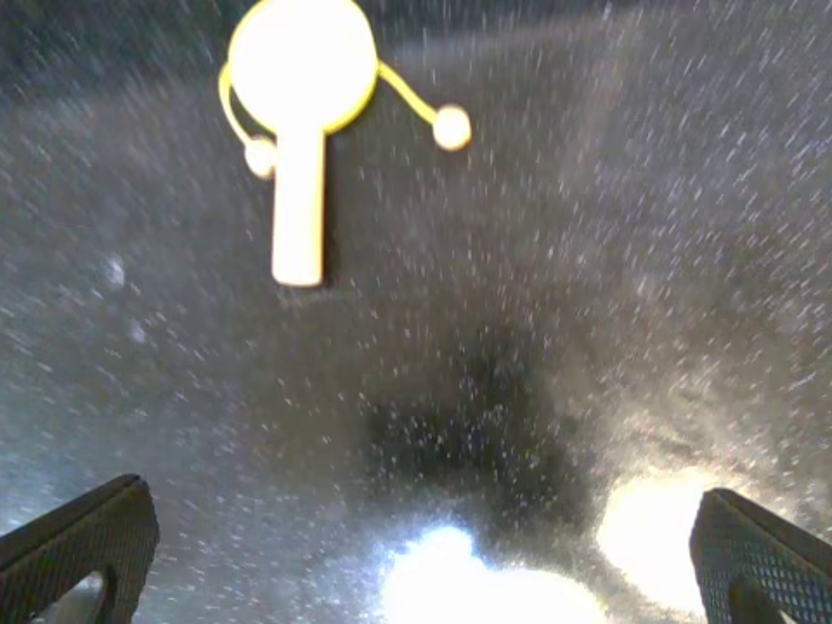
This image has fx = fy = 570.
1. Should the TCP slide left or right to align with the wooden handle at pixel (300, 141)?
left
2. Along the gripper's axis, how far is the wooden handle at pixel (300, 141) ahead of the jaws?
11 cm
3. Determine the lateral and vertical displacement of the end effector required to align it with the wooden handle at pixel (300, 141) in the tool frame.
left by 4 cm, up by 4 cm
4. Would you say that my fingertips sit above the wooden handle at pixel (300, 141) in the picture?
no
